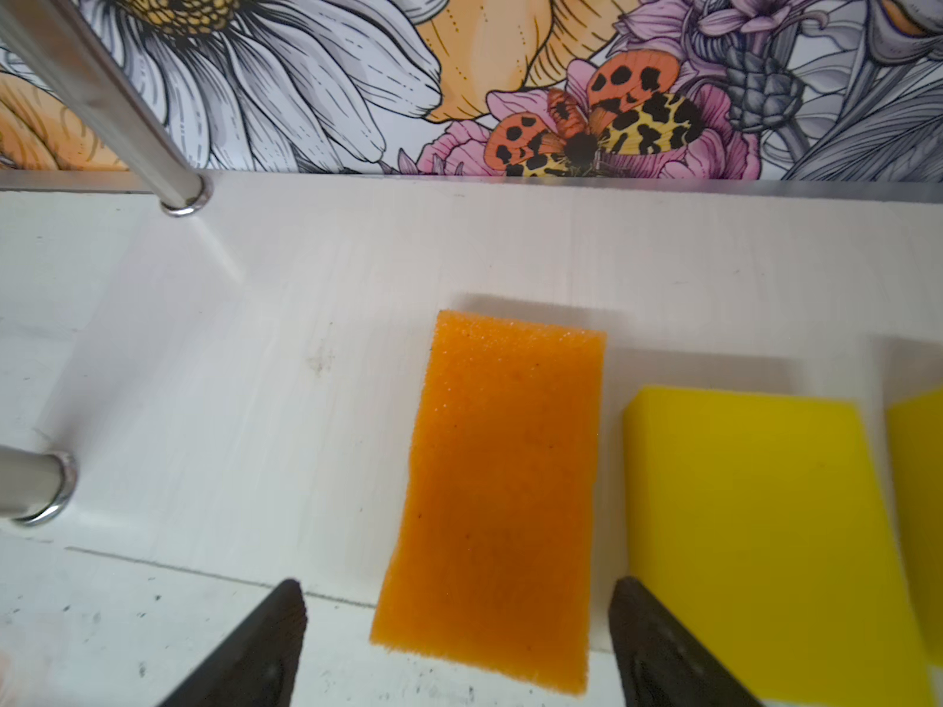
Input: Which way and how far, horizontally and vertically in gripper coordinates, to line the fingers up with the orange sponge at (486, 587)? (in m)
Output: Move the gripper 0.008 metres right and 0.032 metres down.
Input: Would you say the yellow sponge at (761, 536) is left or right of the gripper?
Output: Right, I think.
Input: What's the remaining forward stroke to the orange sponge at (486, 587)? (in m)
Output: Roughly 0.025 metres.
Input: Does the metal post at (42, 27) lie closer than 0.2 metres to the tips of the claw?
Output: no
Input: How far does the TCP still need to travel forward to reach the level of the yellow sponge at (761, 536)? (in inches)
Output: Estimated 1.2 inches.
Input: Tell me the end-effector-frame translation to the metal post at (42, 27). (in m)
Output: The TCP reaches the metal post at (42, 27) after a tool-frame translation of 0.163 metres left, 0.130 metres up and 0.130 metres forward.
